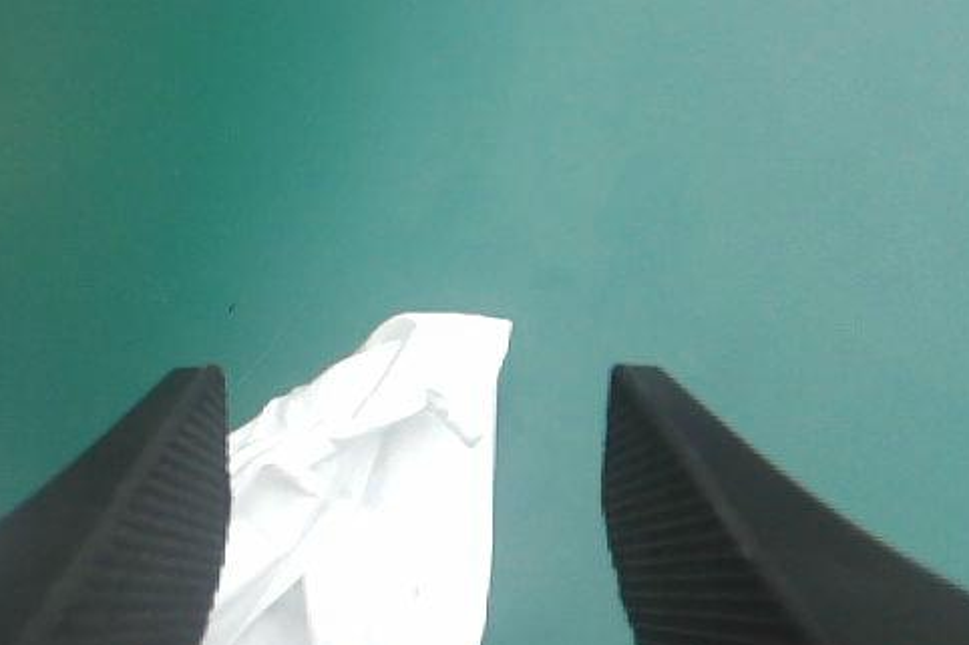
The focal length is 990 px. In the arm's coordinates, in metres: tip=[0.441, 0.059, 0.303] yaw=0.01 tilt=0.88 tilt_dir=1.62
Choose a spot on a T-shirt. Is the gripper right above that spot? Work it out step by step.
T-shirt: pixel (382, 543)
Where the gripper would land: (418, 618)
Error right in the picture ≈ -0.012 m
Error up in the picture ≈ 0.021 m
Picture right, in the arm's axes = (cos(yaw), sin(yaw)) = (cos(0.01), sin(0.01)) = (1.000, 0.010)
Picture up, in the arm's axes = (-sin(yaw), cos(yaw)) = (-0.010, 1.000)
Move = error right × picture right + error up × picture up = -0.012 × (1.000, 0.010) + 0.021 × (-0.010, 1.000) = (-0.012, 0.021) m
Goal = tip + move = (0.441, 0.059) + (-0.012, 0.021) = (0.429, 0.080) m
Distance to move = √((-0.012)² + 0.021²) = 0.024 m
Lined up (within 0.02 m)? 0.024 ≥ 0.02, so no
